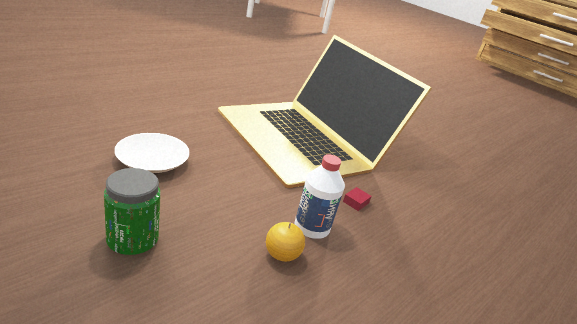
larger camera distance the block at (357, 198) or the laptop at (331, 116): The laptop.
the spot at pixel (141, 239) observed depth: 0.578 m.
spatial distance the jar at (132, 211) to the laptop at (331, 116): 0.629 m.
est. distance the bowl at (152, 152) to the spot at pixel (60, 7): 1.069 m.
d(the block at (357, 198), the spot at pixel (125, 113)): 0.564 m.
the spot at pixel (328, 150) depth estimate: 0.957 m.
